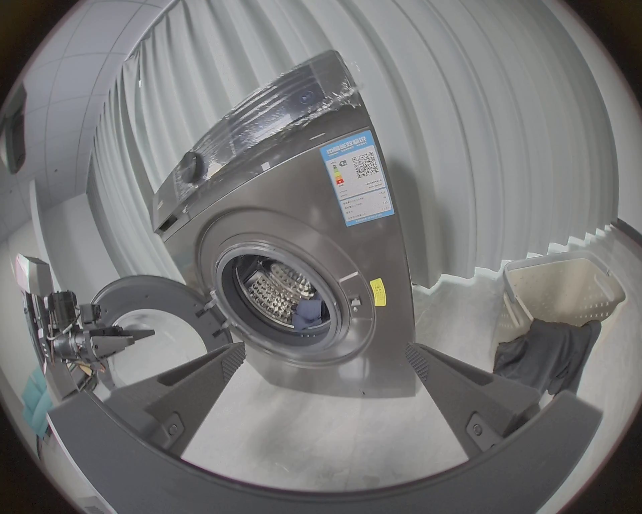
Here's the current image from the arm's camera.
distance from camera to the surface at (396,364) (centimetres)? Looks like 35.4 centimetres.
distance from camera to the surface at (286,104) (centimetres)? Looks like 17.6 centimetres.
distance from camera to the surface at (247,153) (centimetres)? Looks like 21.7 centimetres.
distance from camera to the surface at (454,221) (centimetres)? Looks like 70.2 centimetres.
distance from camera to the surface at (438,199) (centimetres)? Looks like 71.3 centimetres.
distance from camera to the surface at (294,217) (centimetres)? Looks like 25.6 centimetres.
